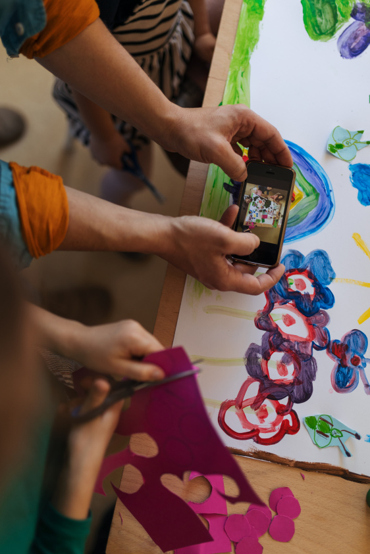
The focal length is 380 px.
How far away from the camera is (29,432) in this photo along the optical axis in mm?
406

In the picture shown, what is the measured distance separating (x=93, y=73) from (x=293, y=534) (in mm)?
722

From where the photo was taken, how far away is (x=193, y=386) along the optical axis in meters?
0.37

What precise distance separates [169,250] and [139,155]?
607mm

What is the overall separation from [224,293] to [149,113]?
313mm

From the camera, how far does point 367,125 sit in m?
0.66

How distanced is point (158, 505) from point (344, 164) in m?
0.59

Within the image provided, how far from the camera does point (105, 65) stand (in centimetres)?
56

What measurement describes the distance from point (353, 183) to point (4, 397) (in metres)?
0.60

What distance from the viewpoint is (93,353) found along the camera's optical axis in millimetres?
428

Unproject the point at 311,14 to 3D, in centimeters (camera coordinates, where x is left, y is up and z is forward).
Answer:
(-22, 47, 67)

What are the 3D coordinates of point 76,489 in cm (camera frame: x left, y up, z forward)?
(11, -22, 40)

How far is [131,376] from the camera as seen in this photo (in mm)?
393

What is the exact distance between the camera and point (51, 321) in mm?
460

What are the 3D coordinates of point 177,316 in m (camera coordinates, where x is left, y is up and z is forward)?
(0.01, -0.06, 0.59)

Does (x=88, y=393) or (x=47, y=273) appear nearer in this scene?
(x=88, y=393)

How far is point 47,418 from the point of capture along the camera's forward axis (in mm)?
436

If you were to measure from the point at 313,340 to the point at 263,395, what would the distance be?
11 centimetres

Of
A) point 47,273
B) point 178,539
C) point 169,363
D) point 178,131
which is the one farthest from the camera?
point 47,273

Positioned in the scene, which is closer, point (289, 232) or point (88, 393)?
point (88, 393)

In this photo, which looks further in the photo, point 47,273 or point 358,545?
point 47,273

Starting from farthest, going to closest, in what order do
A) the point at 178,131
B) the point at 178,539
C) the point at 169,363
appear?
the point at 178,131, the point at 178,539, the point at 169,363

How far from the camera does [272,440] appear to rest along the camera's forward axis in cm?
55
